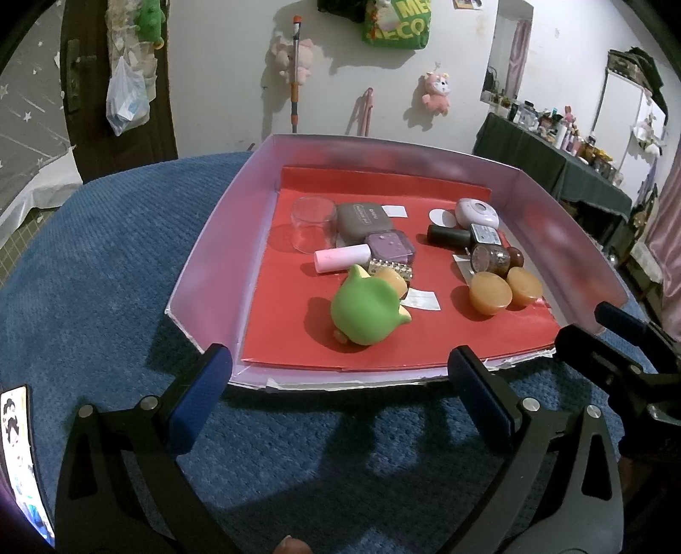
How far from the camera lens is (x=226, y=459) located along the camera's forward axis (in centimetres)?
10.5

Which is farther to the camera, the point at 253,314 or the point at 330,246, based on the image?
the point at 330,246

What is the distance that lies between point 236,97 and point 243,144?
277 mm

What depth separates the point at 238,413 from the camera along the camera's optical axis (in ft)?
0.406

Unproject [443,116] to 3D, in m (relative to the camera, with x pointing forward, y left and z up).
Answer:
(1.246, -0.612, 0.899)

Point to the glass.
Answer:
(312, 222)

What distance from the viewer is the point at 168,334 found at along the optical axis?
0.497 ft

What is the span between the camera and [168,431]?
0.177ft

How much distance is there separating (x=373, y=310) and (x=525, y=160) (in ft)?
4.672

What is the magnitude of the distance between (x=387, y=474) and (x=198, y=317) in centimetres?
12.3

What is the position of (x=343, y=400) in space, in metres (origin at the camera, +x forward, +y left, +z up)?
(0.134, -0.003, -0.071)

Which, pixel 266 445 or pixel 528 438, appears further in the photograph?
pixel 266 445

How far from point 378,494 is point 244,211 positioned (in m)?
0.199

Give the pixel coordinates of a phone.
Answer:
(19, 460)

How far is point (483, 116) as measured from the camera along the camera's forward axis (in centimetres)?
123.3

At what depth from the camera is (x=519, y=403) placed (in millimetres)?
61

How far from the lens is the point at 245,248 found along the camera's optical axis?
0.180 m

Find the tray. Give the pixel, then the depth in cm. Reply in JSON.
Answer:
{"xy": [204, 264], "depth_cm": 12.0}

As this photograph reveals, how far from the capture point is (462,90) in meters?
1.116

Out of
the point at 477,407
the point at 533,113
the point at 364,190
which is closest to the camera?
the point at 477,407

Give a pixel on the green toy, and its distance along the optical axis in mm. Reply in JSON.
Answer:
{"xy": [366, 309], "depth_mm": 138}

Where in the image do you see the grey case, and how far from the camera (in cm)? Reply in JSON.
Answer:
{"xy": [361, 220], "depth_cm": 22.1}
